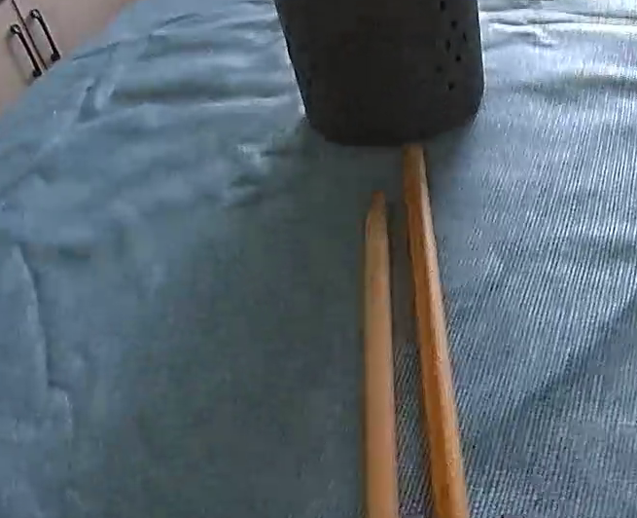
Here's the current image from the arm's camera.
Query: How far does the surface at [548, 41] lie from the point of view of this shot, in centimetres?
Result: around 26.6 centimetres
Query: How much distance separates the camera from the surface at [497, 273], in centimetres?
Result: around 17.0 centimetres
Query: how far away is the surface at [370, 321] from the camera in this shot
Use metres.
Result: around 0.165 metres
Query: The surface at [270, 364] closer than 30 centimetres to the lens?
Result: yes
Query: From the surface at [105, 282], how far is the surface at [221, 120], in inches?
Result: around 4.0 inches
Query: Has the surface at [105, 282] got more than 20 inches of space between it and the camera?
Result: no
